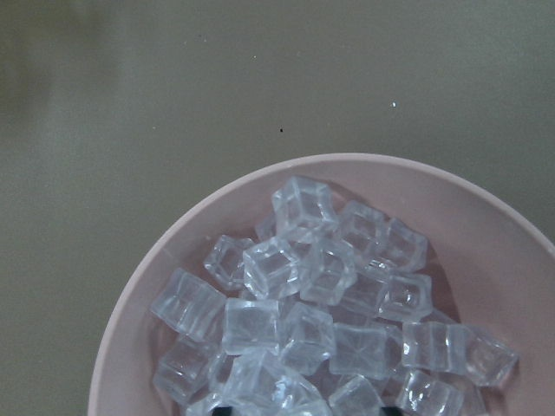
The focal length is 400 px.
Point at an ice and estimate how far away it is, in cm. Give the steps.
Location: (249, 320)
Edges: (224, 326), (277, 326)
Size in the image = 277 - 224 = 53 px
Physical size: about 2.5 cm
Depth = focal length * physical size / size in the image = 400 * 2.5 / 53 = 18.9 cm
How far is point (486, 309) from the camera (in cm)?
19.8
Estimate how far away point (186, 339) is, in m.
0.189
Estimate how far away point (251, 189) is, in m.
0.178
